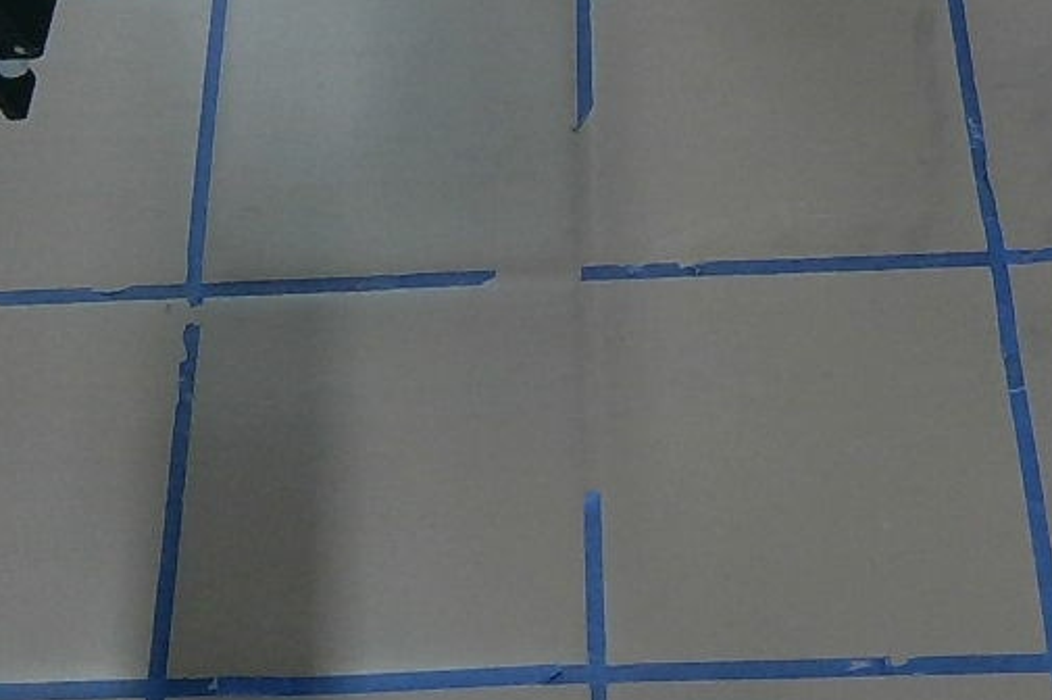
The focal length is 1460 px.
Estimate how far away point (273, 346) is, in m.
0.87
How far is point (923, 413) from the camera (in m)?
0.84
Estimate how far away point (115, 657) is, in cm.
80.3
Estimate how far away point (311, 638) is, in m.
0.80
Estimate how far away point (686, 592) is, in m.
0.80
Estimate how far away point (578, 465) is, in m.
0.83
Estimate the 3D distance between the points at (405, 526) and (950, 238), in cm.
36.9
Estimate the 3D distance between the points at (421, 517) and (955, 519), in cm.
29.9
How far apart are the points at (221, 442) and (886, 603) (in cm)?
39.0
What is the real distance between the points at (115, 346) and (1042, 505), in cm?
55.0
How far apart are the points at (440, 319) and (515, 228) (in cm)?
7.7
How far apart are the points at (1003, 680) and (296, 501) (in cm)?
40.0
